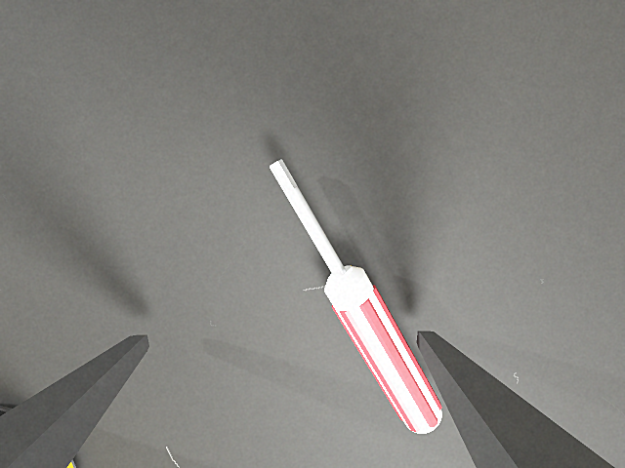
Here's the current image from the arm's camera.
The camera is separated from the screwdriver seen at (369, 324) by 101 millimeters.
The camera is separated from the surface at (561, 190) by 106 millimeters.
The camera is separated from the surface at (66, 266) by 113 millimeters.
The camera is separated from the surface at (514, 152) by 103 millimeters.
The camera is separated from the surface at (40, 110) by 98 millimeters.
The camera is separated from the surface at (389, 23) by 92 millimeters.
